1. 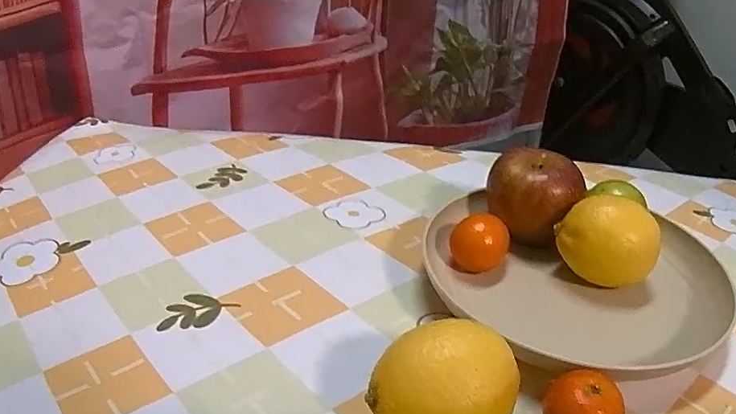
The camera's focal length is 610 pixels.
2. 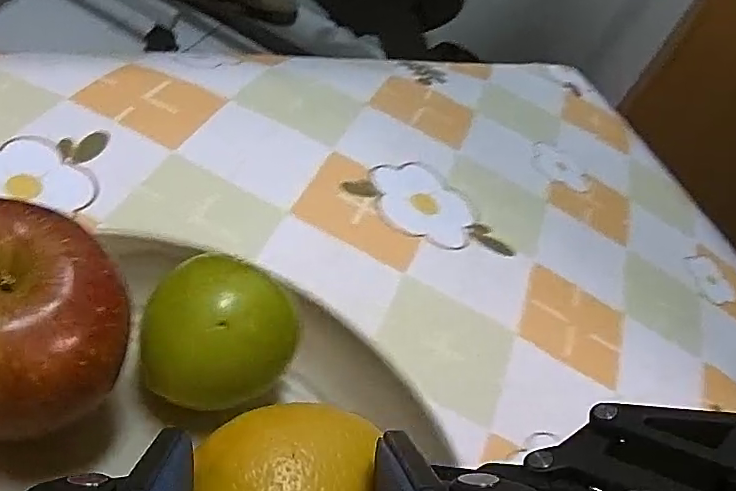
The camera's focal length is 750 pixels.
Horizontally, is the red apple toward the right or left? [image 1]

right

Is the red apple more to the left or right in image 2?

left

